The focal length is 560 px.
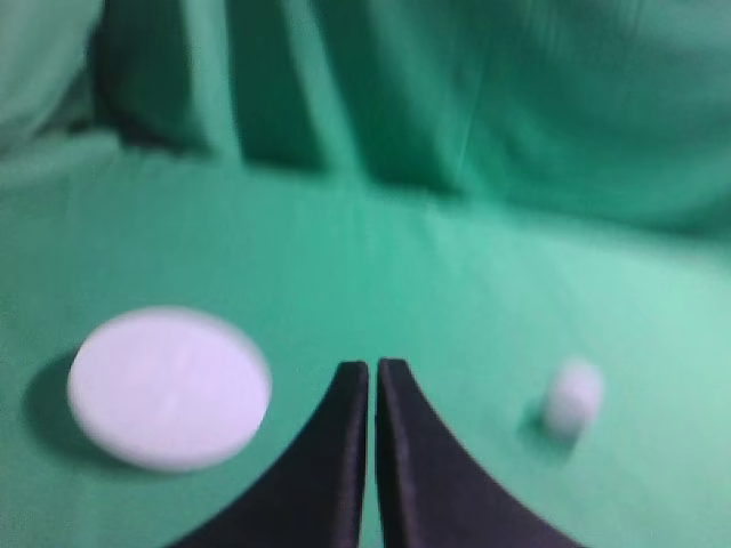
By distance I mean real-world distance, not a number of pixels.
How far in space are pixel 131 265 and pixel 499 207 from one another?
0.457m

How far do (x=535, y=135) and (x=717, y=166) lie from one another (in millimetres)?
280

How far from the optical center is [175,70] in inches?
25.90

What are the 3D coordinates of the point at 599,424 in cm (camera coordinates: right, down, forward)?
(16.1, 11.7, 39.1)

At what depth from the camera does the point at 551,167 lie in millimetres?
803

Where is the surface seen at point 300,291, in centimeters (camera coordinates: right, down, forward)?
(-5.3, 3.0, 45.8)

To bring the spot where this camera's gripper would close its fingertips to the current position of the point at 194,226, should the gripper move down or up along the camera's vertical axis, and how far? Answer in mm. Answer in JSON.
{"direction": "up", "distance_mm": 58}

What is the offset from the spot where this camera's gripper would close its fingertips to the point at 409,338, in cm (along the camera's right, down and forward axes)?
(3.2, 3.2, 31.2)

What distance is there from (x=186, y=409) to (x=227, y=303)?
0.381ft

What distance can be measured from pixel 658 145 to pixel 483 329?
1.671 ft

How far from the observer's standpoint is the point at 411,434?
0.086 m

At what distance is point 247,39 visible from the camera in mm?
681

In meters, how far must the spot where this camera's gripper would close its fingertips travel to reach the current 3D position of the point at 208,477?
0.209

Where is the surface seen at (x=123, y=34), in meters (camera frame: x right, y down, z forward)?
(-0.274, -0.250, 0.642)

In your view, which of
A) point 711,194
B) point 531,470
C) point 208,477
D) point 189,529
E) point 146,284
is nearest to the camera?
point 189,529

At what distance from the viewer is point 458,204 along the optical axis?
0.702m

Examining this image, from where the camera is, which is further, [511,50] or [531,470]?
[511,50]

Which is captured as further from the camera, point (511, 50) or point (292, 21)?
point (511, 50)

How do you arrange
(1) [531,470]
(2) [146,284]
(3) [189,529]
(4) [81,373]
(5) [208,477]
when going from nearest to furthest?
1. (3) [189,529]
2. (5) [208,477]
3. (4) [81,373]
4. (1) [531,470]
5. (2) [146,284]

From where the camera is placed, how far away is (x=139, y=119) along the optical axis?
0.692 metres

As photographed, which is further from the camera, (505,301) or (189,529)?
(505,301)

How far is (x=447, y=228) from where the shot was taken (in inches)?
24.60

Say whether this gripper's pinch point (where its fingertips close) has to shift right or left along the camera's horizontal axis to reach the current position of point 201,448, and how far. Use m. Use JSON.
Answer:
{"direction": "left", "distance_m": 0.090}

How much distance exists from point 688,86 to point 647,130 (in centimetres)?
7.3

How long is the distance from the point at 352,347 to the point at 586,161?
548mm

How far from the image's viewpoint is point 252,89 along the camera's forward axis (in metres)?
0.712

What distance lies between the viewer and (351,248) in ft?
1.773
